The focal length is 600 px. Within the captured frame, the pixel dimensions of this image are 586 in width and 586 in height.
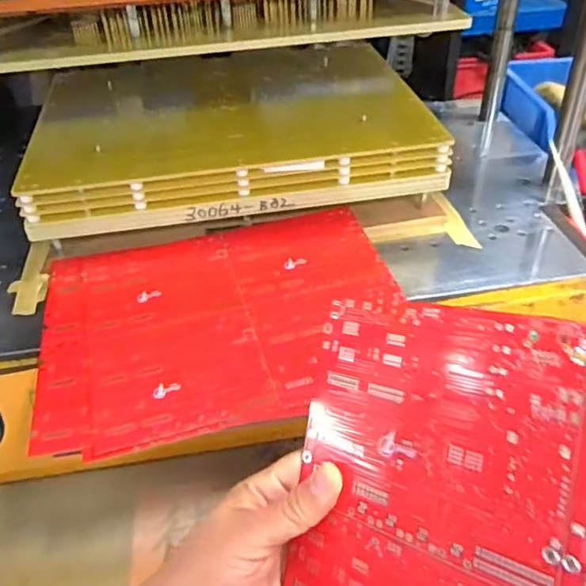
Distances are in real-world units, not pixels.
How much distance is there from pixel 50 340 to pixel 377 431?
30.7 cm

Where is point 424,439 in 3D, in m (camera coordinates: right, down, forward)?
(0.057, 0.064, 0.260)

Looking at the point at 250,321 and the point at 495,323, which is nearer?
the point at 495,323

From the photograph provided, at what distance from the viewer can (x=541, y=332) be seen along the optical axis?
0.230 m

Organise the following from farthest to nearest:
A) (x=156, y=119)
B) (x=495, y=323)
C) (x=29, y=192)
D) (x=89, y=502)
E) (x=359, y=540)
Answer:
1. (x=156, y=119)
2. (x=29, y=192)
3. (x=89, y=502)
4. (x=359, y=540)
5. (x=495, y=323)

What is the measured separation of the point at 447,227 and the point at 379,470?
0.367m

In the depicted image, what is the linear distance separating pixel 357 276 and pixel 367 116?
173mm

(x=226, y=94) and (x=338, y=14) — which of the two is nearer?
(x=338, y=14)

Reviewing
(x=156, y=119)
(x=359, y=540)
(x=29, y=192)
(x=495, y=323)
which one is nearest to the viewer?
(x=495, y=323)

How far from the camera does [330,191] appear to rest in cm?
56.0

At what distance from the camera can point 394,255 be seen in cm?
56.9

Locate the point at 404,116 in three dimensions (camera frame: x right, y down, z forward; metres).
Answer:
(0.109, -0.173, 0.587)

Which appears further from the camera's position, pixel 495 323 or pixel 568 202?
pixel 568 202

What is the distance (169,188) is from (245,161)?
72mm

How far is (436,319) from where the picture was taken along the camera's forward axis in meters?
0.264

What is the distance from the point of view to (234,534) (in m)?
0.282

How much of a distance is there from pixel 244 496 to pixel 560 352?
0.557 feet

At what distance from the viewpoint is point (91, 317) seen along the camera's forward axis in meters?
0.495

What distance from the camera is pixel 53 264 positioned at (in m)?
0.550

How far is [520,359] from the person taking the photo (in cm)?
23.5

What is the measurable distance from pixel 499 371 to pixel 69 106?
0.555 metres

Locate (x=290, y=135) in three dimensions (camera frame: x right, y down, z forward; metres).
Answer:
(-0.003, -0.150, 0.571)

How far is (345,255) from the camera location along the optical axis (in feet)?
1.776
